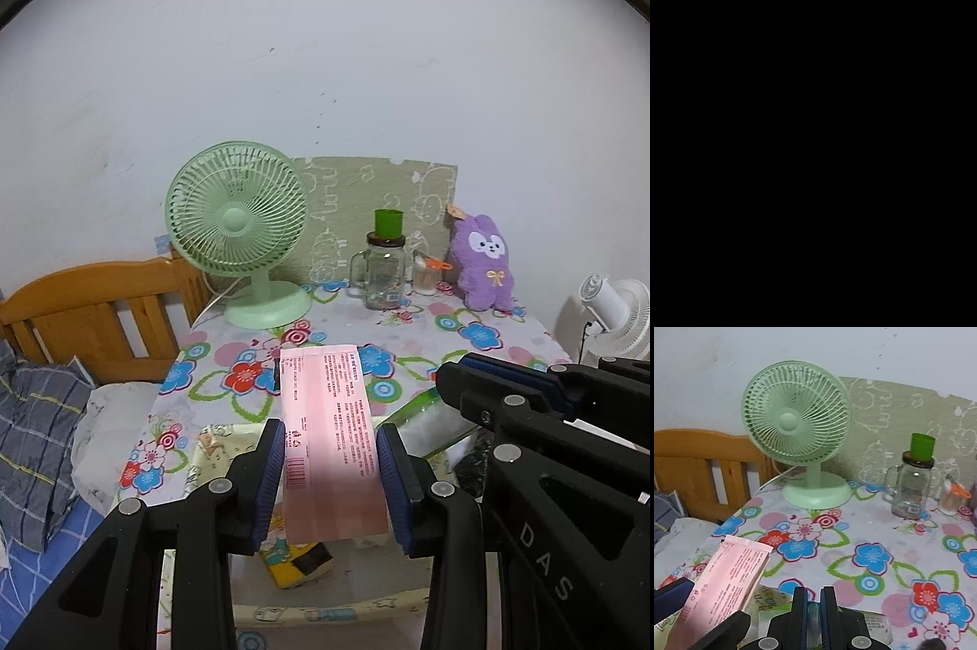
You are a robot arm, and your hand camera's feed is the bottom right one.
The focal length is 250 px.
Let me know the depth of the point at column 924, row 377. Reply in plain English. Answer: The point at column 924, row 377 lies at roughly 516 millimeters from the camera.
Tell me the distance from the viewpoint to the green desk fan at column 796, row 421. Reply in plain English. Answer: The green desk fan at column 796, row 421 is at a depth of 435 millimeters.
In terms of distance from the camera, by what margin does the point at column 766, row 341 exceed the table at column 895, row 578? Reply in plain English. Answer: From the viewpoint, the point at column 766, row 341 is farther than the table at column 895, row 578 by approximately 221 millimeters.
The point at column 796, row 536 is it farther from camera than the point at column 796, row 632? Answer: Yes
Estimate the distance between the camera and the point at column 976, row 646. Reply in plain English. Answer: The camera is separated from the point at column 976, row 646 by 248 millimeters.
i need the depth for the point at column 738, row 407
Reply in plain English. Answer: By my estimate, the point at column 738, row 407 is 724 millimeters from the camera.
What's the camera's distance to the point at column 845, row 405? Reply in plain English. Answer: The distance between the lens and the point at column 845, row 405 is 423 millimeters.
